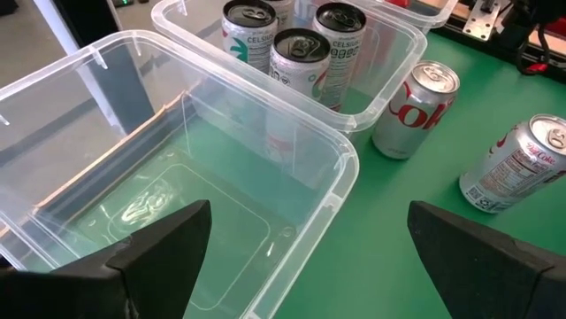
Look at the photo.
What's the tool-frame vertical offset between the gripper's line and the silver-white metal can @ 302,47?
Up: 6.5 cm
How far ahead of your fingertips is the silver-white metal can @ 302,47, counting only the way the gripper faces?
Approximately 19.1 cm
